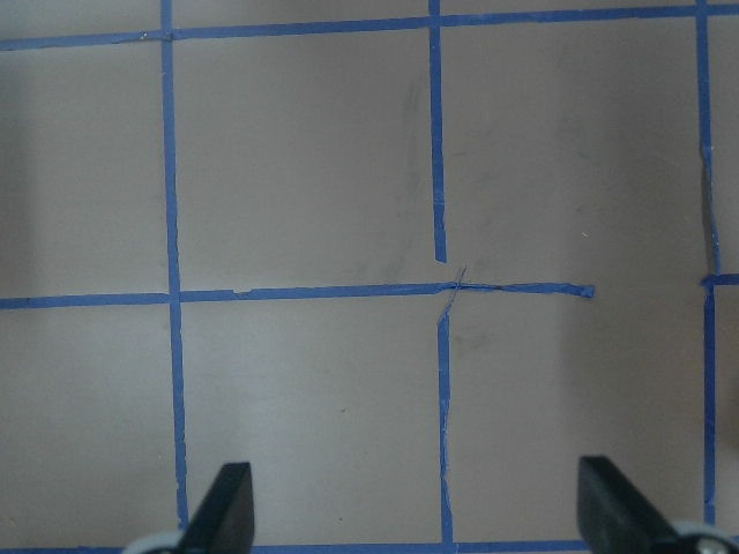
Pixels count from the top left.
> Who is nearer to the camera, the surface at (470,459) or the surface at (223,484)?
surface at (223,484)
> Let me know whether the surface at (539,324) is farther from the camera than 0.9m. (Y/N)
N
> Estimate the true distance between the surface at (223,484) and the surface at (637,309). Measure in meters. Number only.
0.444
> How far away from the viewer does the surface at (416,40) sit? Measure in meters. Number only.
0.482
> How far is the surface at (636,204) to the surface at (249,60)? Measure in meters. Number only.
0.371
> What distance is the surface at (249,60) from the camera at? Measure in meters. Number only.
0.487
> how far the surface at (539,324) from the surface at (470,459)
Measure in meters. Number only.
0.138
